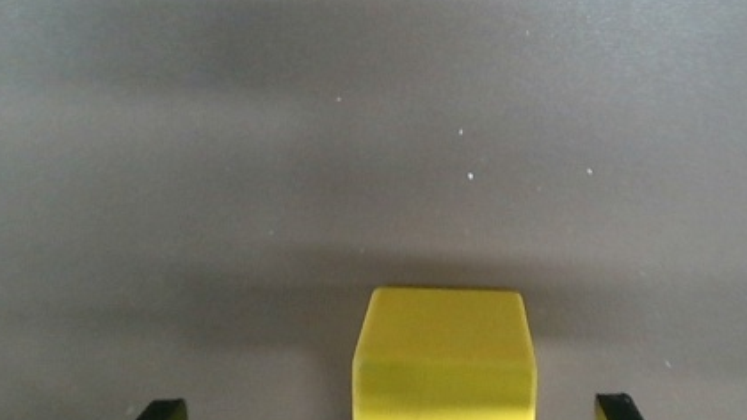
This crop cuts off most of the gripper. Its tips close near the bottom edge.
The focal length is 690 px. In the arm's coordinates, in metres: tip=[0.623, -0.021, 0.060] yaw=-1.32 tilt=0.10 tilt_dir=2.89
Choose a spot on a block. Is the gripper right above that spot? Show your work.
Block: at (443, 371)
Spot straight below the gripper: (403, 353)
Offset right in the picture ≈ 0.012 m
Offset up in the picture ≈ -0.003 m
Picture right, in the arm's axes = (cos(yaw), sin(yaw)) = (cos(-1.32), sin(-1.32)) = (0.248, -0.969)
Picture up, in the arm's axes = (-sin(yaw), cos(yaw)) = (0.969, 0.248)
Move = offset right × picture right + offset up × picture up = 0.012 × (0.248, -0.969) + (-0.003) × (0.969, 0.248) = (0.000, -0.012) m
New position = tip + move = (0.623, -0.021) + (0.000, -0.012) = (0.623, -0.033) m
Length of the move = √(0.000² + (-0.012)²) = 0.012 m
Lined up (within 0.02 m)? 0.012 < 0.02, so yes
